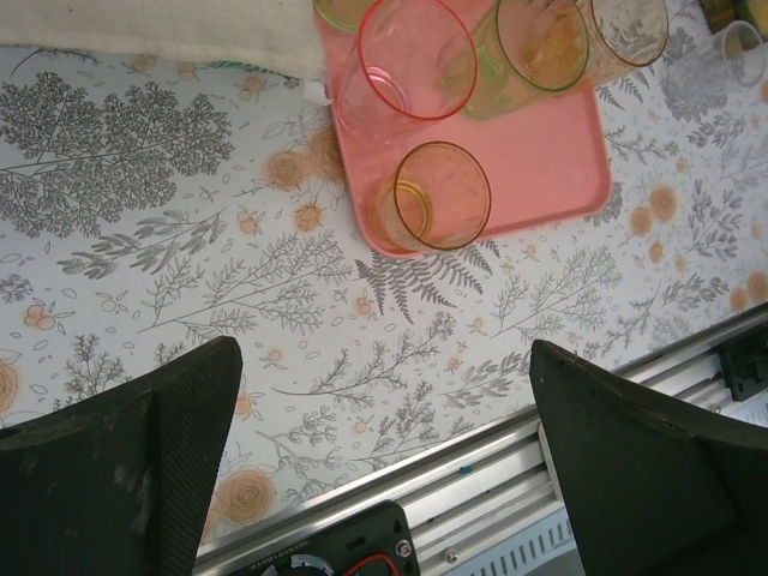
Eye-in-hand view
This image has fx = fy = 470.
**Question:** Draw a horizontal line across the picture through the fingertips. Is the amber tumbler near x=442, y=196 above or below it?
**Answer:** In the picture, the amber tumbler near x=442, y=196 is above the fingertips.

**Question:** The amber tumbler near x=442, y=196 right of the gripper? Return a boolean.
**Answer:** true

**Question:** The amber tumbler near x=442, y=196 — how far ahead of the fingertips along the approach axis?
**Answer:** 8.9in or so.

